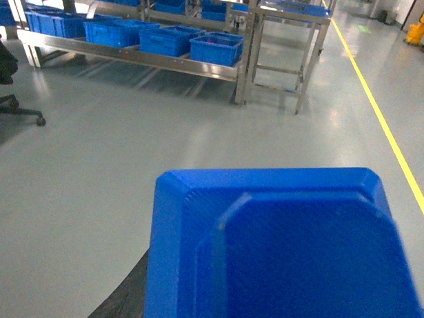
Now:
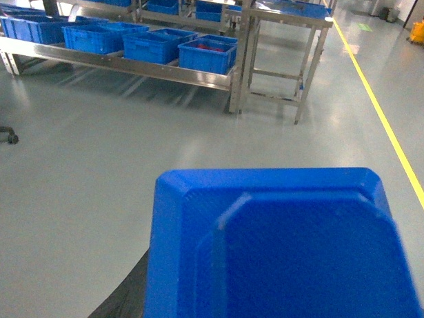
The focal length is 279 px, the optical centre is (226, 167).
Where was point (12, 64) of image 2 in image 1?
[34, 57]
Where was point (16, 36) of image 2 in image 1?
[40, 31]
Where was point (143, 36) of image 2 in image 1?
[157, 31]
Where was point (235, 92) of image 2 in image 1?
[240, 84]
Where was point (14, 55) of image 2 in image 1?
[36, 48]
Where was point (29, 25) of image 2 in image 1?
[53, 20]
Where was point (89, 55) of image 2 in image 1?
[108, 48]
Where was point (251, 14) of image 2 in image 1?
[257, 11]
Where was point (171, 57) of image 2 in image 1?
[182, 51]
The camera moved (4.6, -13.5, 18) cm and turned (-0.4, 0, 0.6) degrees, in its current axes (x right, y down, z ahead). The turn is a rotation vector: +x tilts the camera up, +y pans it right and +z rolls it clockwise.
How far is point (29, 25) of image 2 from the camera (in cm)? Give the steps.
In image 1: (53, 20)
Lens distortion: small
Corrected for the turn = (53, 20) rotated by (0.4, 0, -0.6) degrees = (51, 19)
Shift in x = 51 - 29 = 22 px
Pixels from centre = 51 - 226 = -175 px
Depth = (focal length * move right - pixels from centre * move ahead) / shift = (279 * 4.6 - (-175) * 18) / 22 = (1283.4 - (-3150)) / 22 = 4433.4 / 22 = 201.5 cm
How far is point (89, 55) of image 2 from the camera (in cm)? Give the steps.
In image 1: (108, 48)
Lens distortion: small
Corrected for the turn = (108, 48) rotated by (0.4, 0, -0.6) degrees = (106, 47)
Shift in x = 106 - 89 = 17 px
Pixels from centre = 106 - 226 = -120 px
Depth = (focal length * move right - pixels from centre * move ahead) / shift = (279 * 4.6 - (-120) * 18) / 17 = (1283.4 - (-2160)) / 17 = 3443.4 / 17 = 202.6 cm
